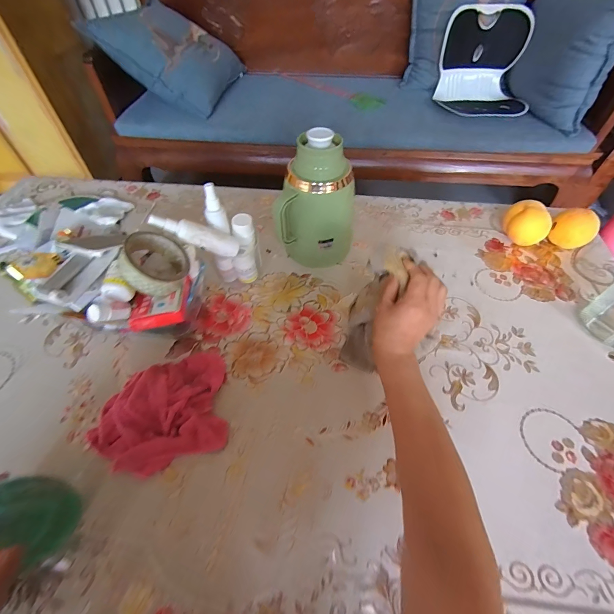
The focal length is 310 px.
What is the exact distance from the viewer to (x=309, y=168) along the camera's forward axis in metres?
0.502

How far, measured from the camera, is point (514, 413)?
43.9 cm

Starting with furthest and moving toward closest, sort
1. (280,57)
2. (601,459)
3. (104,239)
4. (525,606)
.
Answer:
(280,57) → (104,239) → (601,459) → (525,606)

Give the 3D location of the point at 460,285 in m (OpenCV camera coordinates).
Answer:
(0.294, -0.041, 0.587)

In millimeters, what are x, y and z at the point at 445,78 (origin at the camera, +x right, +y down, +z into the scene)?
(620, -1025, 1378)

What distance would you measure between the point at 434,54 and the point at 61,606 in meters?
1.897

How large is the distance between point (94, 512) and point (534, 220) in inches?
33.78

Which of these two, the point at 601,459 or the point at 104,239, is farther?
the point at 104,239

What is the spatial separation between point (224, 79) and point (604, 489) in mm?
1801

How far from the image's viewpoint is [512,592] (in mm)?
323

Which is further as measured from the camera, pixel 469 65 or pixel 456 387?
pixel 469 65

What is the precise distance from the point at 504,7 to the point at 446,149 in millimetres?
555

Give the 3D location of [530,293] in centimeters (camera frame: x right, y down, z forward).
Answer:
(41.9, -2.5, 57.4)

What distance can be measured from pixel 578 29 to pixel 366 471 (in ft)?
5.036

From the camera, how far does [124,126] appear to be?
1297 millimetres

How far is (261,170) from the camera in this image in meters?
1.542

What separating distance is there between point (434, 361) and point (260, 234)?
43.9 cm

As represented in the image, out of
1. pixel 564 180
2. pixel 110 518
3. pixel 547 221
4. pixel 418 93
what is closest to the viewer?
pixel 110 518

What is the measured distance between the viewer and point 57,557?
0.343m

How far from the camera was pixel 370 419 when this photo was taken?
433 mm

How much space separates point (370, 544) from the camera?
1.151 feet

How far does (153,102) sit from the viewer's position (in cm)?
129.3

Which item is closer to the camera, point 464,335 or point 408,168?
point 464,335
